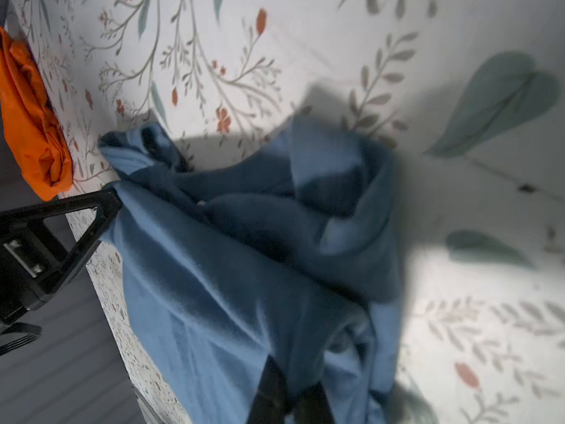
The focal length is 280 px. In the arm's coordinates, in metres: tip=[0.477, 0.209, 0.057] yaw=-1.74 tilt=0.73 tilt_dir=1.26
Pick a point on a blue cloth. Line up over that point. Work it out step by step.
Blue cloth: at (277, 238)
Going straight down, the gripper lands at: (354, 297)
Gap right in the picture: about -0.031 m
Gap up in the picture: about 0.024 m
Picture right, in the arm's axes = (cos(yaw), sin(yaw)) = (cos(-1.74), sin(-1.74)) = (-0.168, -0.986)
Picture up, in the arm's axes = (-sin(yaw), cos(yaw)) = (0.986, -0.168)
Move = gap right * picture right + gap up * picture up = -0.031 * (-0.168, -0.986) + 0.024 * (0.986, -0.168) = (0.029, 0.027) m
New position = tip + move = (0.477, 0.209) + (0.029, 0.027) = (0.506, 0.236) m
Distance to move = sqrt(0.029^2 + 0.027^2) = 0.040 m
Lined up before moving (within 0.02 m)? 0.040 >= 0.02, so no
